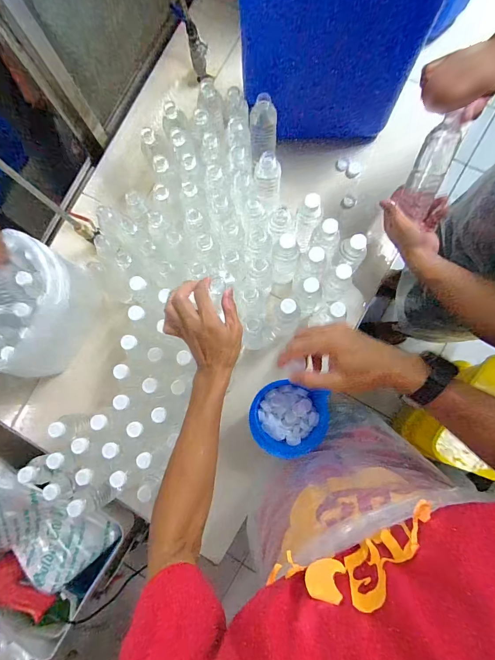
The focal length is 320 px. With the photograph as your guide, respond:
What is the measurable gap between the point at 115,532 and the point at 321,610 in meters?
0.750

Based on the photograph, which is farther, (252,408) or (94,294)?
(94,294)

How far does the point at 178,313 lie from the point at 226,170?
37.5cm

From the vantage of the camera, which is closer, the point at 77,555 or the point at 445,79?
the point at 445,79

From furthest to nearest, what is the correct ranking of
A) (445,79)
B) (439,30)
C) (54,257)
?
1. (439,30)
2. (54,257)
3. (445,79)

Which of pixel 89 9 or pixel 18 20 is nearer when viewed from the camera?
pixel 18 20

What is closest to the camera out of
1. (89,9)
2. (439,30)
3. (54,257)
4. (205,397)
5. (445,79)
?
(205,397)

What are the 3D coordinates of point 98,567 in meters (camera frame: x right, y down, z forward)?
(-0.394, 0.627, 0.742)

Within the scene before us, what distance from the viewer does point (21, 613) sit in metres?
0.711

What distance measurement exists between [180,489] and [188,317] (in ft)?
0.751

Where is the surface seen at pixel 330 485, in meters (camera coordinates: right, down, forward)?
(0.105, 0.206, 0.400)

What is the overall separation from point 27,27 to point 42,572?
116.2cm

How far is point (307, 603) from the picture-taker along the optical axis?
0.224 metres

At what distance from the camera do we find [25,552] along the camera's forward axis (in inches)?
28.08

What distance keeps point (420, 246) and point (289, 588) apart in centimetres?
57.4

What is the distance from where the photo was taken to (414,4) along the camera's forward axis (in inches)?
22.93

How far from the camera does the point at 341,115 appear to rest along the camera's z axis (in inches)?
29.07

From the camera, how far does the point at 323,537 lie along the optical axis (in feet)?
1.056

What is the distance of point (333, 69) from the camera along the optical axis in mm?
666

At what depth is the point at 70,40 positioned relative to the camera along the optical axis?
26.92 inches

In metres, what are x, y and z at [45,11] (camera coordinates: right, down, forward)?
(-0.369, -0.565, 0.621)

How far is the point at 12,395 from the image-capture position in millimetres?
789

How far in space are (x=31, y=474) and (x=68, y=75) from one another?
0.804 metres
